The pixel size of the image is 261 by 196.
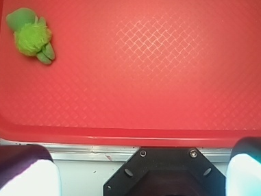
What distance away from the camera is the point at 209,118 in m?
0.295

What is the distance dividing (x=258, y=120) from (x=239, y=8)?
6.05 inches

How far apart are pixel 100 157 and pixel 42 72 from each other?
14.0cm

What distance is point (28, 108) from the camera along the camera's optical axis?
12.18 inches

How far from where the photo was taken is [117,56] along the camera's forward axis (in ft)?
0.992

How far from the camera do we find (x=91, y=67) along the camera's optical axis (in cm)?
30.4

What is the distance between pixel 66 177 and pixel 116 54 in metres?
0.179

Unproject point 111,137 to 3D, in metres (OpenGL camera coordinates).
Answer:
(-0.023, -0.050, -0.287)

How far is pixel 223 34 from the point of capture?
29.5cm

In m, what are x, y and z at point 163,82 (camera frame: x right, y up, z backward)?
(0.043, 0.020, -0.299)

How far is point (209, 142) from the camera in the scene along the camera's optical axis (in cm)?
28.0

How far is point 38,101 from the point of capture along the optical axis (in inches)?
12.14

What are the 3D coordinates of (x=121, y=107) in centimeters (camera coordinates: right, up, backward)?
(-1.2, -1.3, -30.2)

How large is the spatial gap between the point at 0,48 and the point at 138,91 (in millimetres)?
206

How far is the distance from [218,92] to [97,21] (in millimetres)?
191

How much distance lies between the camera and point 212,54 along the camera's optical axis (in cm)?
29.6

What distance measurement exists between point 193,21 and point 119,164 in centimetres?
21.7

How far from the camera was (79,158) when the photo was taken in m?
0.311
